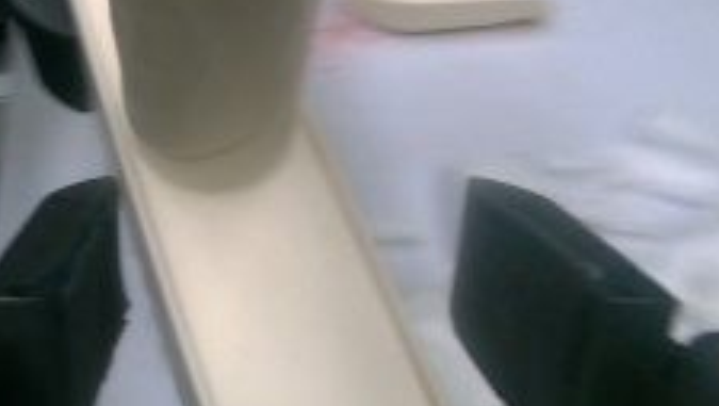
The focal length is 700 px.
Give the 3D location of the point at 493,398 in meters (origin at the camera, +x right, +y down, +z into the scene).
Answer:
(0.041, 0.062, 0.230)

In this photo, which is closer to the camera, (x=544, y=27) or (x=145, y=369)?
(x=145, y=369)

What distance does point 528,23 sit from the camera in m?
0.38

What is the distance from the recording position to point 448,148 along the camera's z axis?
1.022 ft

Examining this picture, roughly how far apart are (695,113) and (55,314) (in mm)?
335

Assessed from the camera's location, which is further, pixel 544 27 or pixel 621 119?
pixel 544 27

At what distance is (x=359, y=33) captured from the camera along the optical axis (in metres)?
0.37

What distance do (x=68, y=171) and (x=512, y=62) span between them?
0.721 ft

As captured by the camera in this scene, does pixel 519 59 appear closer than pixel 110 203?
No

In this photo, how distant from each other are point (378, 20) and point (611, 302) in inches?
11.99

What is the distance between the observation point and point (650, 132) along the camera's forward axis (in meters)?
0.33

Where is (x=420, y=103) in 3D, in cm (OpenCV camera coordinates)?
(2.6, -4.6, 33.0)

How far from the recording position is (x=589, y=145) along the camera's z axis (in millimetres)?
321

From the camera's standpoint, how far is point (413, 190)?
0.29 m

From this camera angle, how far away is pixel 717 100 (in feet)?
1.16

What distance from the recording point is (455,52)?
36.1 centimetres

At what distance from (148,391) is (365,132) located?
15.1 cm

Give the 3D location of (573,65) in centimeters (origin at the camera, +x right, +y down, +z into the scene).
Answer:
(10.1, -6.7, 36.2)

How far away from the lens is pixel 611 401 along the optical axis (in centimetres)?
8.2

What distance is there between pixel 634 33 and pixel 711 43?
0.119 ft

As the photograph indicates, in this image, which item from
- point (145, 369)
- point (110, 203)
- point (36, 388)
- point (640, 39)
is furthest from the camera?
point (640, 39)

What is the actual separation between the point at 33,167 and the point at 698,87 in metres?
0.31

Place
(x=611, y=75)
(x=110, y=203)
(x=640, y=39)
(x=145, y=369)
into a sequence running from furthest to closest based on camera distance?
1. (x=640, y=39)
2. (x=611, y=75)
3. (x=145, y=369)
4. (x=110, y=203)
